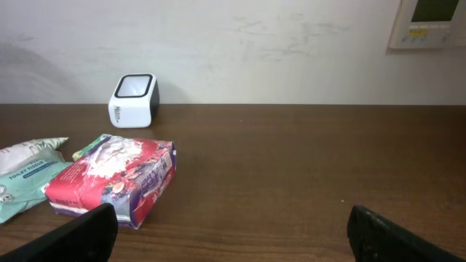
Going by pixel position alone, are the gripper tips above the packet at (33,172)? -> No.
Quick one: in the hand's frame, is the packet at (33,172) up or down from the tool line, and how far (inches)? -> It's 4.6 in down.
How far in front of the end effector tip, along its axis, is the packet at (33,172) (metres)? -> Roughly 0.198 m ahead of the tips.
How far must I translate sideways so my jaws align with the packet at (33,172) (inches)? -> It comes to 10.9 in left.
